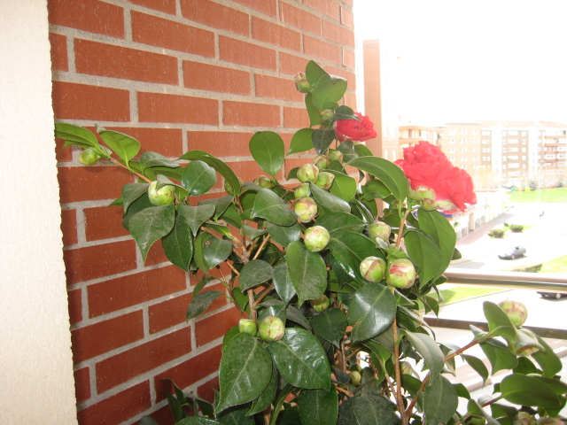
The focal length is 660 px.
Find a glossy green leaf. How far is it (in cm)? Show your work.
Location: (243, 371)
Opposite edges: (229, 406), (252, 336)
Size in the image = √((252 − 229)² + (406 − 336)²) = 74 px
Real size ≈ 8.7 cm
Distance from the camera = focal length × real size ÷ size in the image = 660 × 8.7 ÷ 74 = 77.6 cm
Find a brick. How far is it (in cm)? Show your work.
Location: (124, 63)
Opposite edges: (74, 54), (176, 72)
Size in the image = √((176 − 74)² + (72 − 54)²) = 104 px
Real size ≈ 18.1 cm
Distance from the camera = focal length × real size ÷ size in the image = 660 × 18.1 ÷ 104 = 114.9 cm
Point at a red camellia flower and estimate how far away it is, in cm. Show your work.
Location: (437, 176)
Opposite edges: (404, 149), (475, 203)
Size in the image = √((475 − 404)² + (203 − 149)²) = 89 px
Real size ≈ 11.9 cm
Distance from the camera = focal length × real size ÷ size in the image = 660 × 11.9 ÷ 89 = 88.2 cm
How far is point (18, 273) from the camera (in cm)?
72.3
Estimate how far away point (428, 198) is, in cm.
88.1
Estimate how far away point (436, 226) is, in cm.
89.0
